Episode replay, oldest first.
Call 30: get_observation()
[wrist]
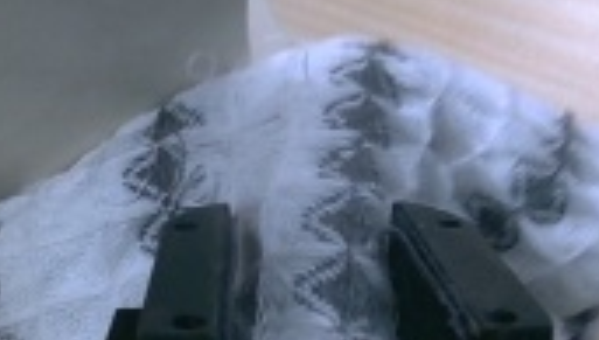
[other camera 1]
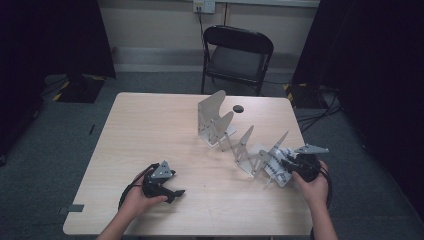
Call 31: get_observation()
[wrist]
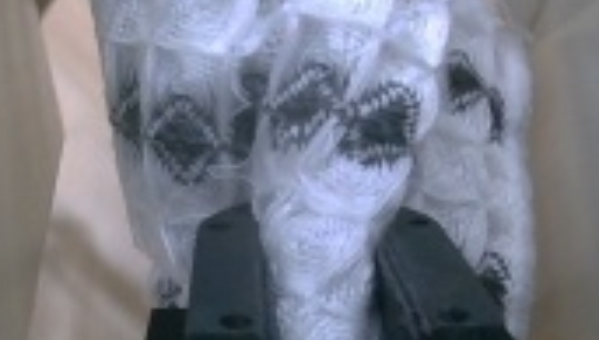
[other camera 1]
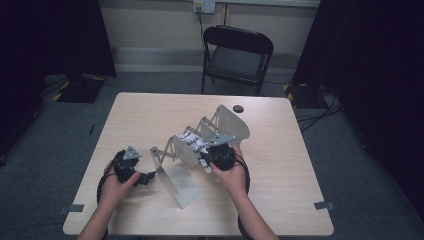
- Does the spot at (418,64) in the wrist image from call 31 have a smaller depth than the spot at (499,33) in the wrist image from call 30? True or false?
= true
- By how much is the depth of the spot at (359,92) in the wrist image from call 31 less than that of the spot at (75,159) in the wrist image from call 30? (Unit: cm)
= 4.3
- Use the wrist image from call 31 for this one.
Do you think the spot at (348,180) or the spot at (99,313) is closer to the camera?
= spot at (348,180)
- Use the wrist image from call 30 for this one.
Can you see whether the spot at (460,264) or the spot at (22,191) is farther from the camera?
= spot at (22,191)
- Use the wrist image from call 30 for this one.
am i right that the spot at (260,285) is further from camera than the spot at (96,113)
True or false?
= false
